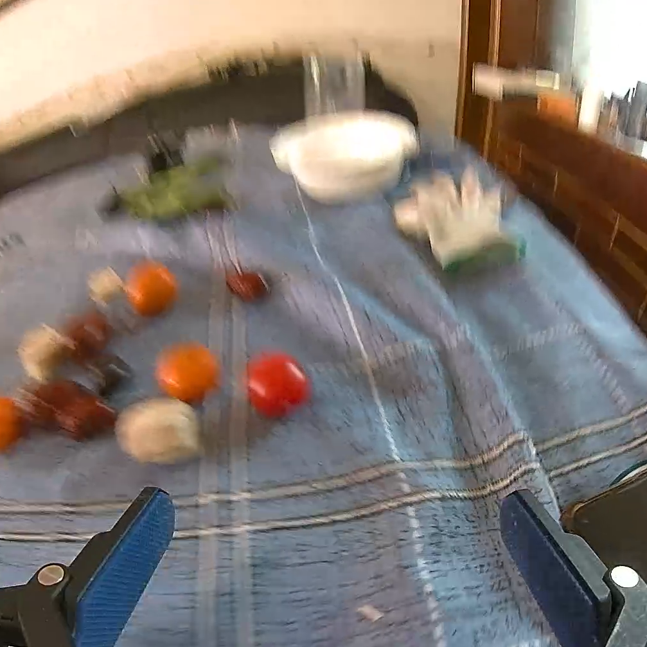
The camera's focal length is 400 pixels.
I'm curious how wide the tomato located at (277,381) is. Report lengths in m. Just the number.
0.029
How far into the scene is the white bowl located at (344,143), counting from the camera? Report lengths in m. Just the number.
0.407
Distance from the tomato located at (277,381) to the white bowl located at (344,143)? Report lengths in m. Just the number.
0.357
